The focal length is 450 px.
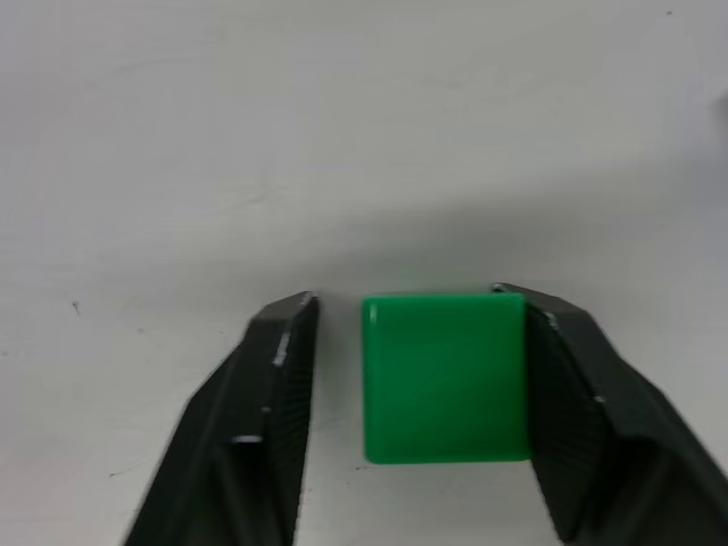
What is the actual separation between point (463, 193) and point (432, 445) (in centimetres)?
5.2

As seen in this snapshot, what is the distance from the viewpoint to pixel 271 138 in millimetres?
98

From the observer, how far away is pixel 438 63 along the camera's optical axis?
0.322 ft

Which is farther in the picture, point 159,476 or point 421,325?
point 421,325

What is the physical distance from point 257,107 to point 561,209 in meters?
0.070

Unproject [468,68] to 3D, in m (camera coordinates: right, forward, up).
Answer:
(0.023, 0.098, 0.044)

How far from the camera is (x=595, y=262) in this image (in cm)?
9.4

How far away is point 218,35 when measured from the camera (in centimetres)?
9.9

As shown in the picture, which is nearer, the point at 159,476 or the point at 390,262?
the point at 159,476

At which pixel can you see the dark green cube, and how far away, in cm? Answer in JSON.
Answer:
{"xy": [445, 377], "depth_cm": 8.0}

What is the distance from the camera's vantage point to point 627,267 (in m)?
0.094

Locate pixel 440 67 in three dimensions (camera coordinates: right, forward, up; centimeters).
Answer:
(1.7, 9.8, 4.4)

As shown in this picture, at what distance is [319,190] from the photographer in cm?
9.8

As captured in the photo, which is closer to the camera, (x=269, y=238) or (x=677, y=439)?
(x=677, y=439)

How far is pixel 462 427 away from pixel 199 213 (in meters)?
0.070

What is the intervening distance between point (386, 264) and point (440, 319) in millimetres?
18

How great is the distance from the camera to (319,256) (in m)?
0.097

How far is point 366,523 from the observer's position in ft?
0.262
